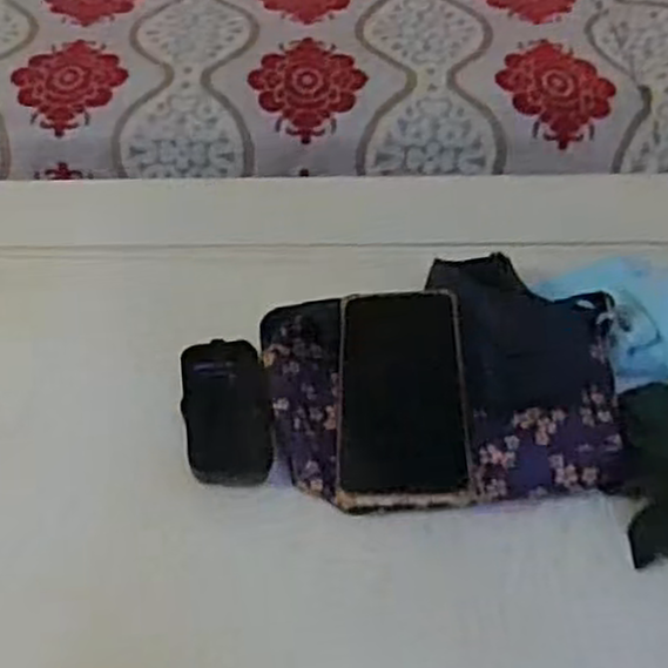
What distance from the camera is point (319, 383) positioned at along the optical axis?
60.6 centimetres

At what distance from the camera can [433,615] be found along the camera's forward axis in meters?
0.503

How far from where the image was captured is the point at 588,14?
124.1 centimetres

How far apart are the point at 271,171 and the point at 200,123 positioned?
99mm

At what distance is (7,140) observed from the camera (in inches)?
39.69

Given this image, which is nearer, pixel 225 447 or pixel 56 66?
pixel 225 447

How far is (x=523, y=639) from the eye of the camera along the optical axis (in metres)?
0.505

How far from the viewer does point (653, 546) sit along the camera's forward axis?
1.814 feet

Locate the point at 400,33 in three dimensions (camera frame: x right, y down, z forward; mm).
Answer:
(77, -373, 1151)

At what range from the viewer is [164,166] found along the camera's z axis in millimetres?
1035

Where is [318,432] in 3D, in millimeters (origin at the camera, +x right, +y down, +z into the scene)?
(-12, 60, 570)

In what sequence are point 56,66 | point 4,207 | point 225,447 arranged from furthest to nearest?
point 56,66, point 4,207, point 225,447

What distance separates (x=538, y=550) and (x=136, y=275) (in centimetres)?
42.7

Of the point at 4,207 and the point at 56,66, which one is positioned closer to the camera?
the point at 4,207

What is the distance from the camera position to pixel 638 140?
43.03 inches

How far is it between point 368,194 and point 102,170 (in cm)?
35.5

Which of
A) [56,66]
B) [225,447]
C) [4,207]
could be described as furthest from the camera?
[56,66]

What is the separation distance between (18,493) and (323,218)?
415 mm

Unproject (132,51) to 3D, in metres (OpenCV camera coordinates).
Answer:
(-0.247, -0.345, 1.083)

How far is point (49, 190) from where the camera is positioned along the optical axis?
2.781ft

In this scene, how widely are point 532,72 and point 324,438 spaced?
27.38 inches

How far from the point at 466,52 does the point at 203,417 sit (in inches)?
28.30
